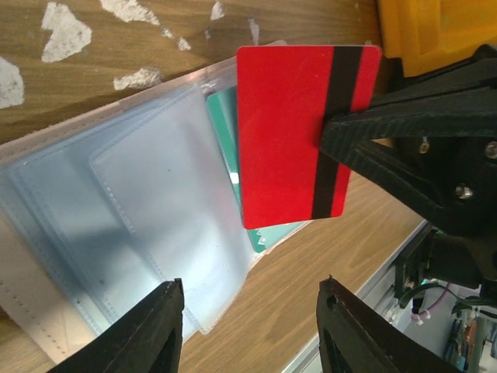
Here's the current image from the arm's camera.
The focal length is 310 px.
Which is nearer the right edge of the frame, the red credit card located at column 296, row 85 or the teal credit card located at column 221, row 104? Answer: The red credit card.
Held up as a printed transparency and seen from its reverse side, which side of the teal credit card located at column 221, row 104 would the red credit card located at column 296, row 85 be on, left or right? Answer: Left.
